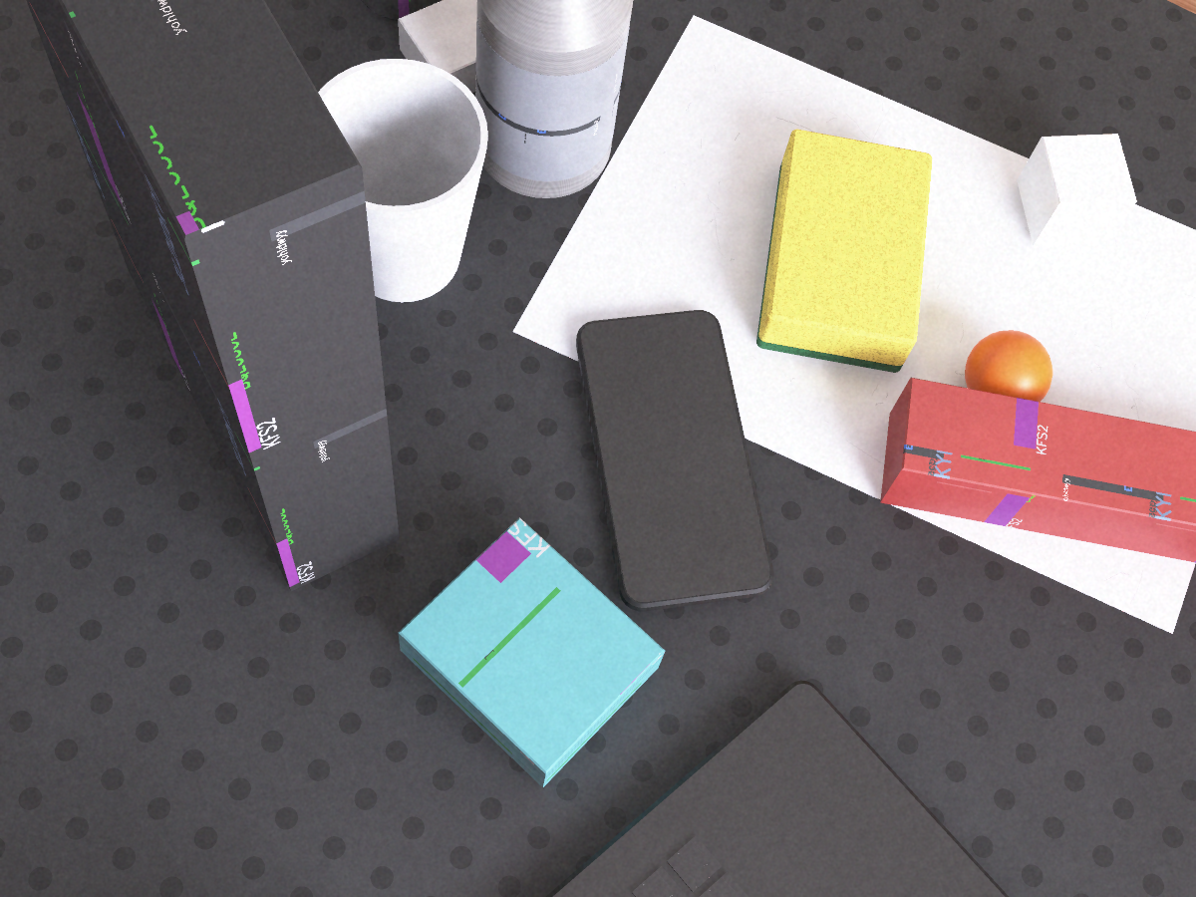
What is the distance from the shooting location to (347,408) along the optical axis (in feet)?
1.831

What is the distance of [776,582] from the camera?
705mm

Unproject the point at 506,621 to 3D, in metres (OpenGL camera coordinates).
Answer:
(-0.038, -0.072, -0.659)

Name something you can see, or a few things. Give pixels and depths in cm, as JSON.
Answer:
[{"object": "sponge", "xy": [846, 251], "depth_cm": 74.1}]

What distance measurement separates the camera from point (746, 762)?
2.158 ft

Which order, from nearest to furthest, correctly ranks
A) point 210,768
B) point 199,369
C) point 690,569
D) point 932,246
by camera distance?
point 199,369
point 210,768
point 690,569
point 932,246

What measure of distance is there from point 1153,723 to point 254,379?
426mm

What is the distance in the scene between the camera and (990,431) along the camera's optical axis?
27.52 inches

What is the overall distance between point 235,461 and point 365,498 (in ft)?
0.180

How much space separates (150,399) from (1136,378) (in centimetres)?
46.7

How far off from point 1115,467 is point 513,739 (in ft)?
0.956

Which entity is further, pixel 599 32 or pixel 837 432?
pixel 837 432

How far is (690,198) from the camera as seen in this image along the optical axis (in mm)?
784

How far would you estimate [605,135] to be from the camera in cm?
75.5

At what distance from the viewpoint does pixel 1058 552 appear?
721 millimetres

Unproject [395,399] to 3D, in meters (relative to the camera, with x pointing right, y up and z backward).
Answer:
(-0.094, 0.023, -0.726)

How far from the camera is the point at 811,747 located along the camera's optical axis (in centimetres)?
66.3

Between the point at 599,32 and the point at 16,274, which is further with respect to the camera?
the point at 16,274
